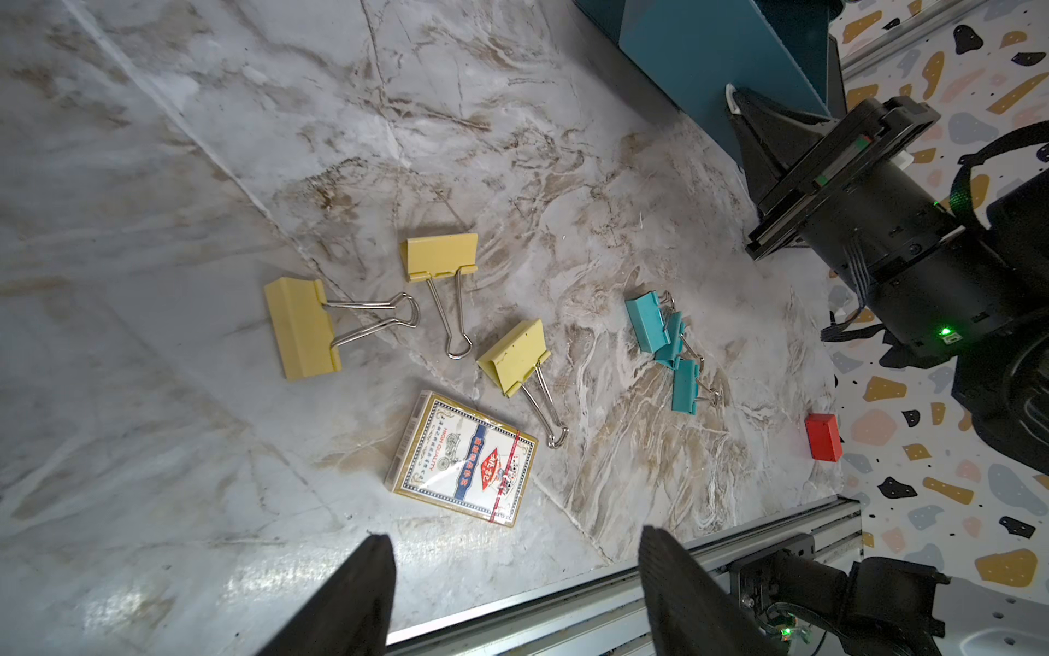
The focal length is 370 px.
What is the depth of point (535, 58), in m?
0.314
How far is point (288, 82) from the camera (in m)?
0.213
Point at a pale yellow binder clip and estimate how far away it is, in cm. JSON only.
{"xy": [519, 351], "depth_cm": 26.3}
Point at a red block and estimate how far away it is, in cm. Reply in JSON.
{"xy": [821, 425], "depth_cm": 53.1}
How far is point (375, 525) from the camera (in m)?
0.221
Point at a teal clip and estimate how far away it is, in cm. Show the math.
Location: (642, 308)
Edge pixels: (640, 297), (657, 349)
Size in pixels = √((657 - 640)² + (349 - 297)²) = 55 px
True size ≈ 4.9 cm
Distance = focal length · true size / size in pixels = 370 · 4.9 / 55 = 33.0 cm
